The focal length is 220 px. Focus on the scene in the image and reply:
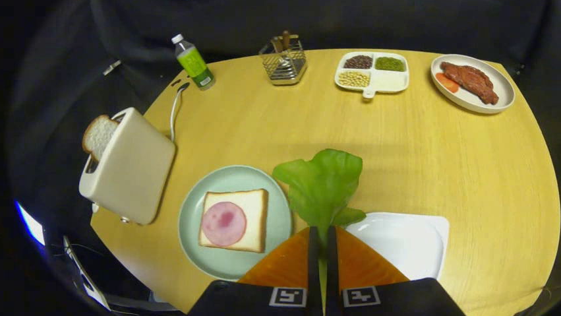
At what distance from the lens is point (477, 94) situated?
0.944 ft

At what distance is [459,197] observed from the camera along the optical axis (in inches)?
8.96

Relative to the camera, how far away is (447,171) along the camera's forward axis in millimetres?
256

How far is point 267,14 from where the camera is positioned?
1.747ft

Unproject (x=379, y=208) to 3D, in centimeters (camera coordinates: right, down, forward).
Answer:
(13.5, 8.4, 27.2)

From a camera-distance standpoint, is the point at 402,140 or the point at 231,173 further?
the point at 231,173

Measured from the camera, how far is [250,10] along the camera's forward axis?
1.747 feet

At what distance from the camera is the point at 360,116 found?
378mm

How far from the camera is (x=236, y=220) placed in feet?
0.995

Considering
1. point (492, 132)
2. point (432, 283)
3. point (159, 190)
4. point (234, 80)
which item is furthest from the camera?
point (234, 80)

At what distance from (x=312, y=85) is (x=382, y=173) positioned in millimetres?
298

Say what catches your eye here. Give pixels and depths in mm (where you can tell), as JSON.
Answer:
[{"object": "white tray", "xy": [409, 240], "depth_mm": 221}, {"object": "leafy greens", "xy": [322, 183]}, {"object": "cream toaster", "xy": [132, 174]}, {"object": "wire holder", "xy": [284, 61]}, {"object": "wooden table", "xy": [425, 151], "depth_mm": 289}, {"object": "green bottle", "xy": [193, 62], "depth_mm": 554}]

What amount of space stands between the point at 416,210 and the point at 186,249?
0.366 metres

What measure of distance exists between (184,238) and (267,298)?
1.070 ft

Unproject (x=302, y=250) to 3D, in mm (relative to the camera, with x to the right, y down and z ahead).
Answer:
(10, 62, 115)

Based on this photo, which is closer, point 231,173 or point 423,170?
point 423,170

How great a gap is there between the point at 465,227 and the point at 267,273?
280 millimetres

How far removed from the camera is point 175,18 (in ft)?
1.988
